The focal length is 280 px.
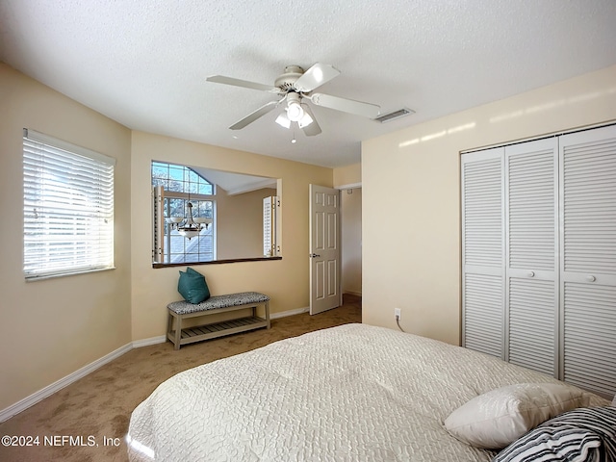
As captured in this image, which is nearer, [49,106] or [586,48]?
[586,48]

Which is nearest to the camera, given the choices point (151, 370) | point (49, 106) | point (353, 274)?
point (49, 106)

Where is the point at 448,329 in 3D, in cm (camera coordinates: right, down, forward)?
(139, 98, 283)

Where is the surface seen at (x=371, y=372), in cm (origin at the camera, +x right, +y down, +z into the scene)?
(31, 70, 140)

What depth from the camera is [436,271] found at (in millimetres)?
2924

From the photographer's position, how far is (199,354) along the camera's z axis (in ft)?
9.82

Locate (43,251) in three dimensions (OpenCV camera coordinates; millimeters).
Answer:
(-2082, 163, 2240)

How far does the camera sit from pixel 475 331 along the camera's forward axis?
267 centimetres

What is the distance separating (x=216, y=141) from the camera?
3635 mm

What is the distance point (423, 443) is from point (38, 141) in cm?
306

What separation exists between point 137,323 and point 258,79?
2905mm

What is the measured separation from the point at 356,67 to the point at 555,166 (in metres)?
1.77

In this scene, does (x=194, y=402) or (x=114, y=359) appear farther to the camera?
(x=114, y=359)

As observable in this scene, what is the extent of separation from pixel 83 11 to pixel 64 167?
143cm

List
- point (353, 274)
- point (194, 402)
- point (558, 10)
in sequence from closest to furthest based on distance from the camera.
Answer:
point (194, 402) → point (558, 10) → point (353, 274)

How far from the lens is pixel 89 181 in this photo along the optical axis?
2.68 meters

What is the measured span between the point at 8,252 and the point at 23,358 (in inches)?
30.8

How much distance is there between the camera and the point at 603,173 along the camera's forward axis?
81.4 inches

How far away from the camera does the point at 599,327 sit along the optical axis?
6.77 feet

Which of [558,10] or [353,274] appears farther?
[353,274]

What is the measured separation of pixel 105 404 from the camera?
2.12 metres

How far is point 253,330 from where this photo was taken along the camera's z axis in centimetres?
376

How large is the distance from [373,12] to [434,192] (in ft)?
6.20
